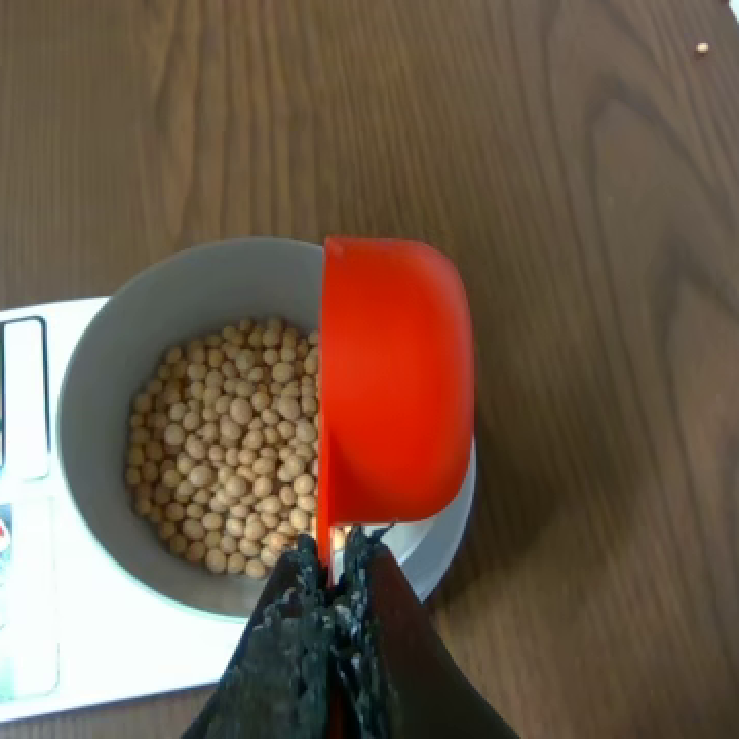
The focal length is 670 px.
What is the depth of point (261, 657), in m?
0.070
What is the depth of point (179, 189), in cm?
32.3
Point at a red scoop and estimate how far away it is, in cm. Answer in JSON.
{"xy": [397, 329], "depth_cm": 12.5}
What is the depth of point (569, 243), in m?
0.332
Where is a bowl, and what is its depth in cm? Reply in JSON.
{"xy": [243, 278], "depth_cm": 23.2}
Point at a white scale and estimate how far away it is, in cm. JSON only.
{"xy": [27, 633], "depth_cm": 22.9}
